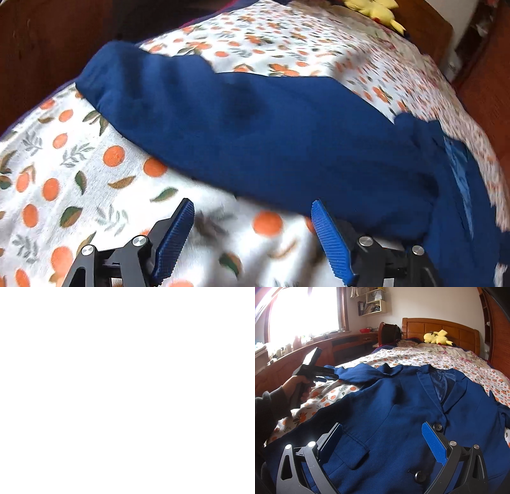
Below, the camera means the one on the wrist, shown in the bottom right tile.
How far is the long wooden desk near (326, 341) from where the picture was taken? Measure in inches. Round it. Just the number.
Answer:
36
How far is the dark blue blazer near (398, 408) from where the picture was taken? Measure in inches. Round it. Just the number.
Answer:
8
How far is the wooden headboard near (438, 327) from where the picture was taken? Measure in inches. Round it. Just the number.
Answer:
46
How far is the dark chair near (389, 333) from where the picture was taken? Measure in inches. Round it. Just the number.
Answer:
46
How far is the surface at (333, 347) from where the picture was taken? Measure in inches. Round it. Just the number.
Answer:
40
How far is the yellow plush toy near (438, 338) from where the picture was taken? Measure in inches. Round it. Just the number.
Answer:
44
